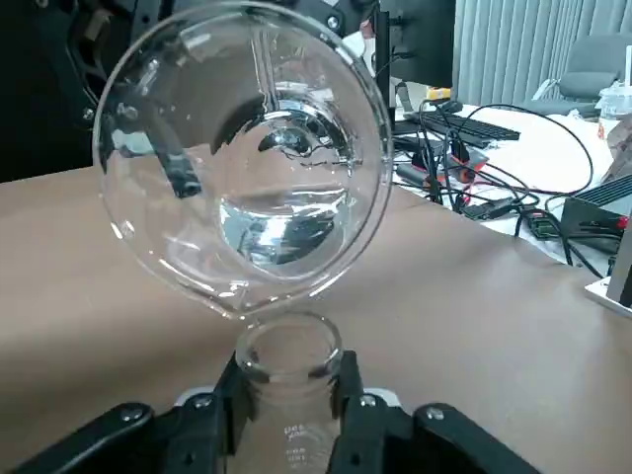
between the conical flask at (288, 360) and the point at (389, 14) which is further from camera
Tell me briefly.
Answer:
My answer is the point at (389, 14).
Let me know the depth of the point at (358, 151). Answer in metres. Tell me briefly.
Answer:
The point at (358, 151) sits about 0.176 m away.
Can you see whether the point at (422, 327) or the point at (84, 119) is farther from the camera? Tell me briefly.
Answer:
The point at (422, 327) lies farther out.
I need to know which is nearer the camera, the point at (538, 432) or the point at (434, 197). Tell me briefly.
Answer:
The closer one is the point at (538, 432).
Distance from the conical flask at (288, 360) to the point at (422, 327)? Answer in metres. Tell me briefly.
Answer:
Close to 0.276 m.
